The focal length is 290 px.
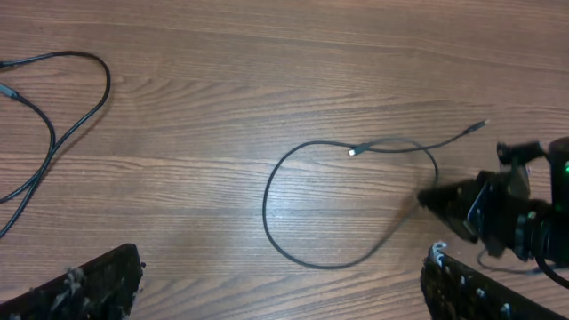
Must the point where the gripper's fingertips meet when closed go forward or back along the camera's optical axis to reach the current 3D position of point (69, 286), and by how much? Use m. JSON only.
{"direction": "back", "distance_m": 0.030}

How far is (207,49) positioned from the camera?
0.46 meters

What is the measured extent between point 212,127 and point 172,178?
3.62 inches

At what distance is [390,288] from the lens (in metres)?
0.42

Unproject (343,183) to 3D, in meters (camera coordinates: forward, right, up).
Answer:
(0.444, 0.089, -0.035)

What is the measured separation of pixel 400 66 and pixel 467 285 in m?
0.51

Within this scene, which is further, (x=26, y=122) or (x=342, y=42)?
(x=342, y=42)

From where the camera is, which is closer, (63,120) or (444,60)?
(63,120)

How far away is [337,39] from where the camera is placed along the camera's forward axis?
50.6 centimetres

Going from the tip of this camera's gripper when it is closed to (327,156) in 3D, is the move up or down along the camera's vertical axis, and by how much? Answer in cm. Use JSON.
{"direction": "up", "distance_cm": 4.1}

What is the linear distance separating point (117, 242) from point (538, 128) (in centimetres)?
73.2

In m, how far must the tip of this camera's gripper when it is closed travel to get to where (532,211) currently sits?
0.32

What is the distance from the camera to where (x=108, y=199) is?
0.38m

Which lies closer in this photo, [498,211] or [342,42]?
[498,211]

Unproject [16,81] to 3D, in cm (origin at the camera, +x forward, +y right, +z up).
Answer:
(39.8, -37.4, 11.0)

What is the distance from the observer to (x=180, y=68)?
1.455 ft

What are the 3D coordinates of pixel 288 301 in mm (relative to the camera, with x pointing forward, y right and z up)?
(391, 4, -192)

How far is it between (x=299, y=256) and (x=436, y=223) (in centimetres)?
22.7

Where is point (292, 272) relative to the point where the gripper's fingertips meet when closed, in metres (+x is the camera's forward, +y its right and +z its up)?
(0.306, 0.011, -0.122)

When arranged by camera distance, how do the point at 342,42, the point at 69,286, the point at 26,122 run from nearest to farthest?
the point at 69,286 → the point at 26,122 → the point at 342,42

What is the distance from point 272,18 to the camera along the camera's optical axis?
494mm

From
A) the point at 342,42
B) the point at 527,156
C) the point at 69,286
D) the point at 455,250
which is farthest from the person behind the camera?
the point at 342,42

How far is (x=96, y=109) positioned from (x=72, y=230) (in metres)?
0.17

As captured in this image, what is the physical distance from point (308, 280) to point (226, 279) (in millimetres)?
113

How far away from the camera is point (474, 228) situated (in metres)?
0.32

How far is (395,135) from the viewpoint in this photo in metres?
0.48

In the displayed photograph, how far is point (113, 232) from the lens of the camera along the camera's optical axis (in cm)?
37.5
